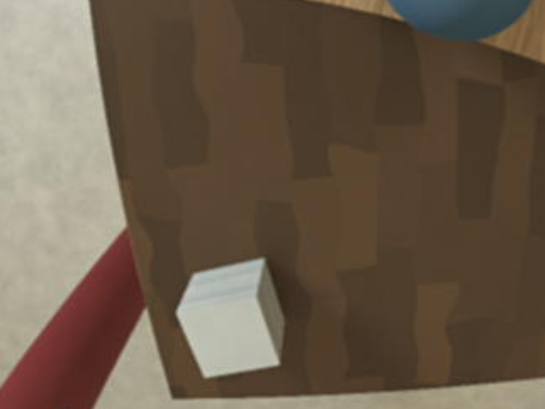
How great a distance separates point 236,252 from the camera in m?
0.286

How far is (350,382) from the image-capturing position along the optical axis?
1.019ft

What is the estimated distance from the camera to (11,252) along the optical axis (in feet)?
4.296

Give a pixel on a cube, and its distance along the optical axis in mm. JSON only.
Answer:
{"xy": [233, 319], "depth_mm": 251}

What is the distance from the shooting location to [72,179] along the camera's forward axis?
122.2 centimetres

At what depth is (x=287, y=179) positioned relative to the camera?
10.59 inches

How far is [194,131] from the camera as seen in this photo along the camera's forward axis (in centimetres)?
26.4

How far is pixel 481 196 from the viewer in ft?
0.860
